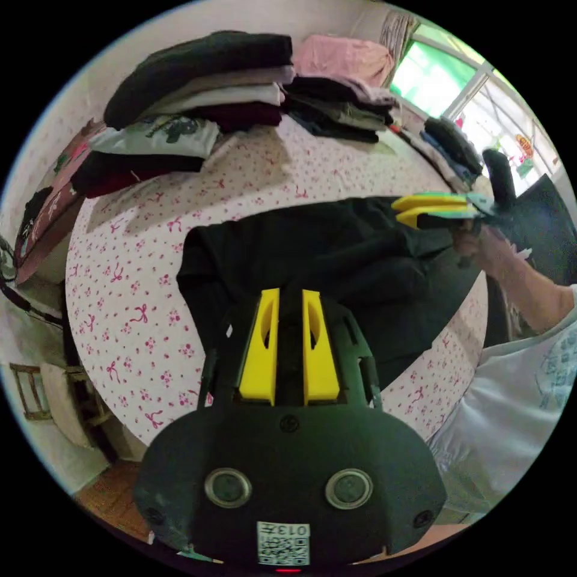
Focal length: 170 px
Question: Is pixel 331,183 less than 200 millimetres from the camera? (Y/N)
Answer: N

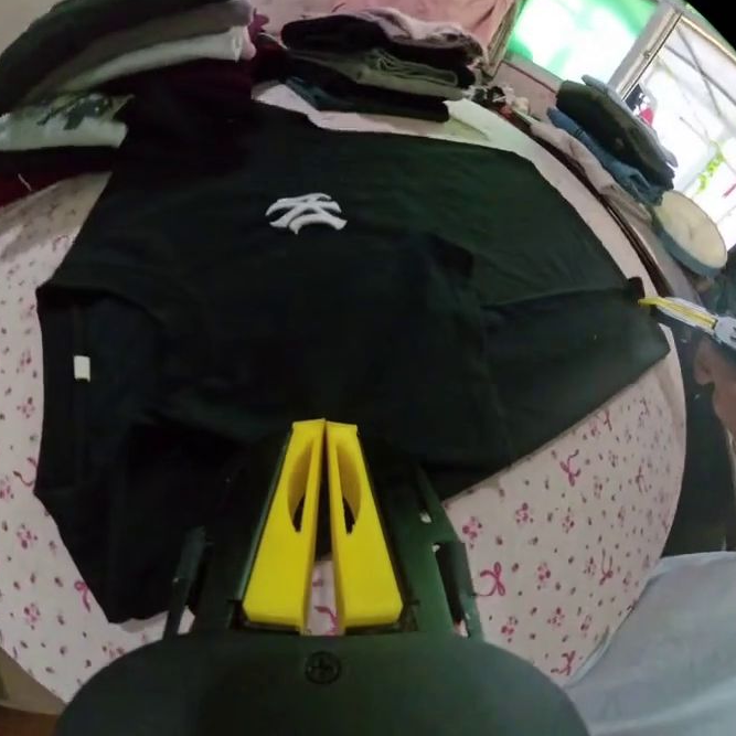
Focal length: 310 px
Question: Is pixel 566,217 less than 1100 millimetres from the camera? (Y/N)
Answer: Y

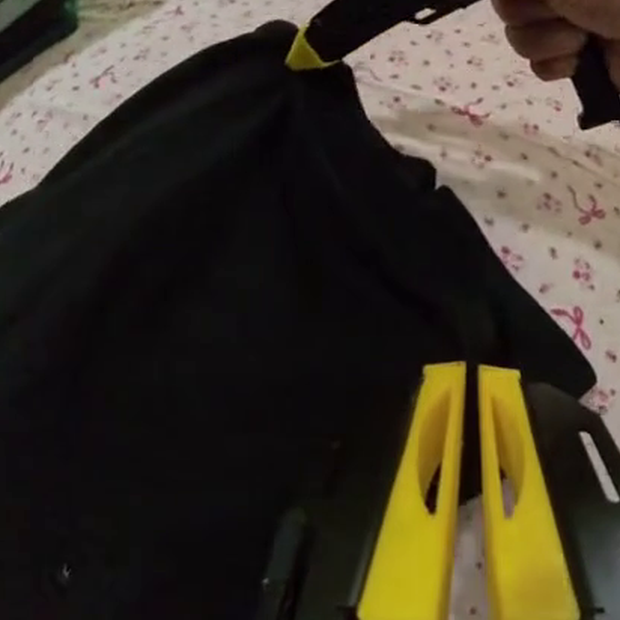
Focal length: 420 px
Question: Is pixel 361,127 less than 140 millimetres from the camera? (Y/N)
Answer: N

